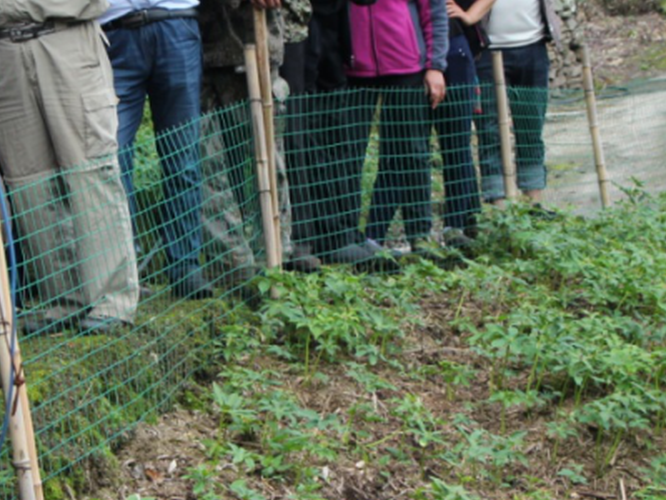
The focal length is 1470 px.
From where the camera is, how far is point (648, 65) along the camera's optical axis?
14.3 meters

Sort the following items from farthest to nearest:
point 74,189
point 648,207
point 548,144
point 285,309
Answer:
point 548,144, point 648,207, point 285,309, point 74,189

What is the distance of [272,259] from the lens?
17.5 ft

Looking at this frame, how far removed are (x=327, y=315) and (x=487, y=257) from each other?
1410 millimetres

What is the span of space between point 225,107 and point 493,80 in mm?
1995

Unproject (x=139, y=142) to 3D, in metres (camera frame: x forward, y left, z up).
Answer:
(5.87, 0.78, 0.43)

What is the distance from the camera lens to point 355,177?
6039mm

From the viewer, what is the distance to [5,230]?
149 inches

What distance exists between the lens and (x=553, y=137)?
9.35 m

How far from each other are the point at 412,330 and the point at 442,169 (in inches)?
52.2

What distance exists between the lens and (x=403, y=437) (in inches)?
190

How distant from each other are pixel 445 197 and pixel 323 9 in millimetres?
1146

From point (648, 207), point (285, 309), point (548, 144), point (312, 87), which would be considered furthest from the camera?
point (548, 144)

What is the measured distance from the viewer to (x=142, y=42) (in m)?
4.93

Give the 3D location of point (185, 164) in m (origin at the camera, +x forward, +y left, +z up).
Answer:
(4.89, 0.49, 0.29)

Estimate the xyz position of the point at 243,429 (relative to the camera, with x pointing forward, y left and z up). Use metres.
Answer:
(4.60, 0.28, -0.55)

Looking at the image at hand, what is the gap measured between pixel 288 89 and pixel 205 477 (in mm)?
2036

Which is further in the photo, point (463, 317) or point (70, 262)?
point (463, 317)

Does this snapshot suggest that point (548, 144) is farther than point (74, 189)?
Yes

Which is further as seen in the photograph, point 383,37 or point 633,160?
point 633,160

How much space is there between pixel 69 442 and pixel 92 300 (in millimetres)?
462

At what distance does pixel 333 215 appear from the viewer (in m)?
5.97

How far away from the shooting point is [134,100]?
5027 mm
